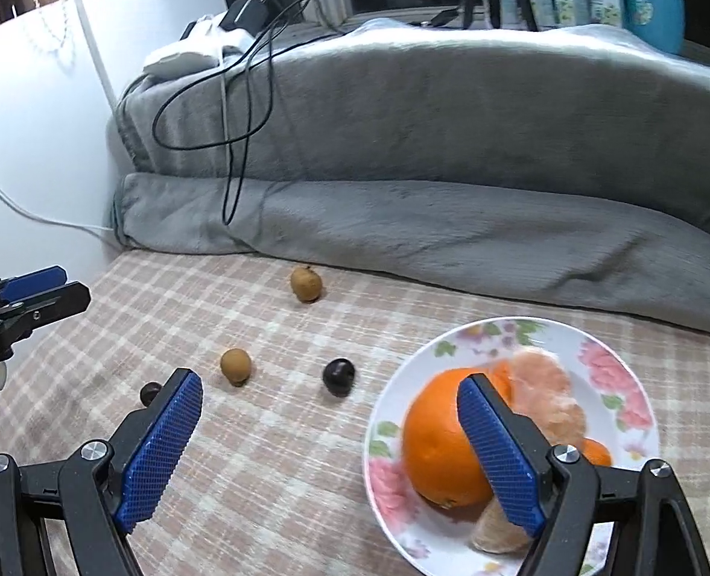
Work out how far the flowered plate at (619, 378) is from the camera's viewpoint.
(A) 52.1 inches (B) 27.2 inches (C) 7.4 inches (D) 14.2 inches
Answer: (C)
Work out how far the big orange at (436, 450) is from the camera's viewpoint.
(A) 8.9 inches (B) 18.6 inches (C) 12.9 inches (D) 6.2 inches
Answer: (D)
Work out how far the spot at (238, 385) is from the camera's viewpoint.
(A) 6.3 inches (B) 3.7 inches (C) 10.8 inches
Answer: (C)
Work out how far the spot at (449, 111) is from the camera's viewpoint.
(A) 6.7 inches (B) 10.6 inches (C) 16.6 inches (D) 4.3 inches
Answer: (B)
